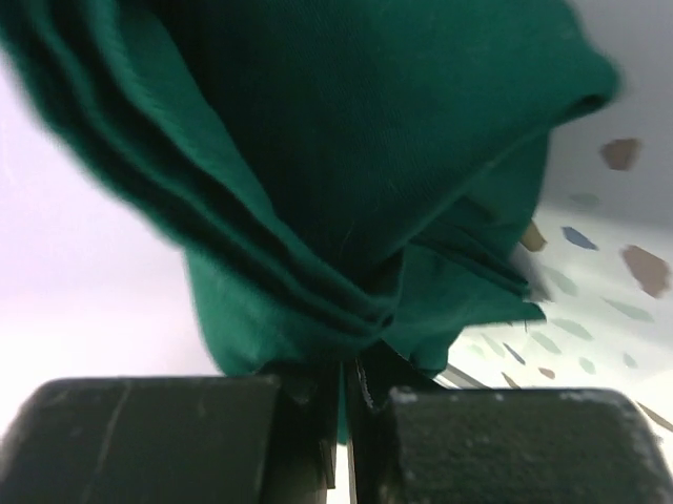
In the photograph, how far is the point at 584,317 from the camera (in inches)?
6.37

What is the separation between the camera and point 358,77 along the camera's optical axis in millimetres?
96

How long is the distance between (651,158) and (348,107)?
0.245 ft

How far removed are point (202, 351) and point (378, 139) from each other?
0.76 m

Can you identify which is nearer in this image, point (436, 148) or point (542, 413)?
point (542, 413)

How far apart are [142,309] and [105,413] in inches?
29.27

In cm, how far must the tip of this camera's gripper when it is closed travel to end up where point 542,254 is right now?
7.8

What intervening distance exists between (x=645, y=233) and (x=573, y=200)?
0.069 feet

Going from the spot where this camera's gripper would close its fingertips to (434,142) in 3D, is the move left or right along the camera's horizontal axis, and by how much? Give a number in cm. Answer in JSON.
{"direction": "right", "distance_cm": 2.3}

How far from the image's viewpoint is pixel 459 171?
3.93 inches

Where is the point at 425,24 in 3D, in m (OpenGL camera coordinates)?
(0.018, 0.053, -0.093)

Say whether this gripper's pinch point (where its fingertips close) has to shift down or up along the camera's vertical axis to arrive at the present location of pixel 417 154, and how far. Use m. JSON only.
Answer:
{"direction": "up", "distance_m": 0.043}

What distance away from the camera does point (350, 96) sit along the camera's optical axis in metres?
0.10

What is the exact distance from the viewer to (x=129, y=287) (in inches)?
26.65

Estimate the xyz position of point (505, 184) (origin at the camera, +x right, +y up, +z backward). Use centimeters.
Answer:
(5.0, 2.3, -12.7)

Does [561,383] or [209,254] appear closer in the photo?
[209,254]

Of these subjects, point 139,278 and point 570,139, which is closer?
point 570,139

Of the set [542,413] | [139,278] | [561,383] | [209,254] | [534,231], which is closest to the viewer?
[542,413]

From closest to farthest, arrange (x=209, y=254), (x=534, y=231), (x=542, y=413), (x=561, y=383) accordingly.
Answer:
(x=542, y=413) → (x=209, y=254) → (x=534, y=231) → (x=561, y=383)

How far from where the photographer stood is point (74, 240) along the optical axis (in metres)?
0.61

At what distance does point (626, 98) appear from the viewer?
3.71 inches

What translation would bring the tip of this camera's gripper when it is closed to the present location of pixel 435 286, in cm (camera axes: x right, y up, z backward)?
(3.5, 0.8, -0.2)

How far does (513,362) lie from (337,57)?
207mm

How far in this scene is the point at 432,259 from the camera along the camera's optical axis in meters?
0.15

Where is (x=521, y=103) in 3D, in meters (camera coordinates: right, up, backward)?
(0.042, 0.037, -0.097)

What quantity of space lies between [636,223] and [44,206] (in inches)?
27.33

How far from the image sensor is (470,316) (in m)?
0.17
